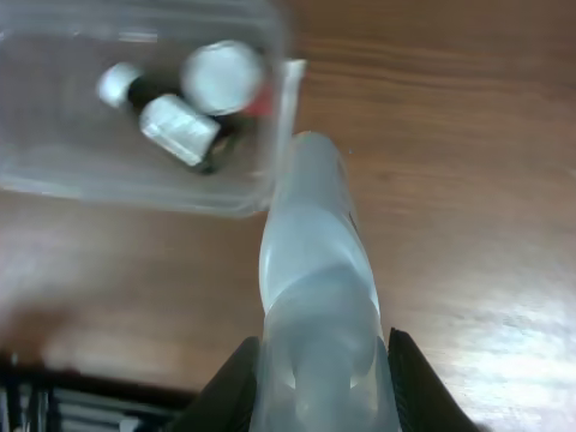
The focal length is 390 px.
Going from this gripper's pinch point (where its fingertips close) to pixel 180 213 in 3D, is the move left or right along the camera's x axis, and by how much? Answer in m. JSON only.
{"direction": "left", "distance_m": 0.104}

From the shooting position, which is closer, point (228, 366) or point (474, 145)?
point (228, 366)

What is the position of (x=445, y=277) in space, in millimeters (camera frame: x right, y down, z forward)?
(139, 54, 335)

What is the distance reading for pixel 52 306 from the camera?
1.364 feet

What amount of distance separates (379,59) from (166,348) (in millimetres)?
340

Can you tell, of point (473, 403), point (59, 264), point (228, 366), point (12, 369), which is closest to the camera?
point (228, 366)

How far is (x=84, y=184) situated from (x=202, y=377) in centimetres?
22.3

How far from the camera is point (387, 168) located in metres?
0.33

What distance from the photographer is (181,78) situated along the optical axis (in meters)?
0.34

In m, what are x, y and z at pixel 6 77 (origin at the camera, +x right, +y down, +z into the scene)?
(-0.263, -0.130, 0.374)

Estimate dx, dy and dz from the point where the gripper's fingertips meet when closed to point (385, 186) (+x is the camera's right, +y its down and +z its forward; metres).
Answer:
(0.079, -0.060, 0.234)

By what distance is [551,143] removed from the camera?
29.8cm

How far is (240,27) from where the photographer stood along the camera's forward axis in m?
0.33

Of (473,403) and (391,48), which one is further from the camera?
(473,403)

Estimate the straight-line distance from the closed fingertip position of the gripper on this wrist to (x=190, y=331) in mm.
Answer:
324

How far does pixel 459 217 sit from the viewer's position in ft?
1.06

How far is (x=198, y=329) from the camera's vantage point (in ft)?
1.28

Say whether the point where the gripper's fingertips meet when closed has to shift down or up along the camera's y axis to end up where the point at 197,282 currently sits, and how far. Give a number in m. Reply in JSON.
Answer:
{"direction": "down", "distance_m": 0.029}

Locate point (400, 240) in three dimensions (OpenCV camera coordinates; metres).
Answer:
(0.098, 0.021, 0.336)

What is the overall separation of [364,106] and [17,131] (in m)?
0.33

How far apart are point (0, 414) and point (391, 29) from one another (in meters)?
0.54

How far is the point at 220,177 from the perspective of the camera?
1.162 feet

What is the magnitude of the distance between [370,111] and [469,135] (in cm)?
8.3

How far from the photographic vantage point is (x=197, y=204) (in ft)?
1.19

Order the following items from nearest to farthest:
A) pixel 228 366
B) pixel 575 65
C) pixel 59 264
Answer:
pixel 228 366
pixel 575 65
pixel 59 264

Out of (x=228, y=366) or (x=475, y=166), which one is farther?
(x=475, y=166)

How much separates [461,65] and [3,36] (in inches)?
15.99
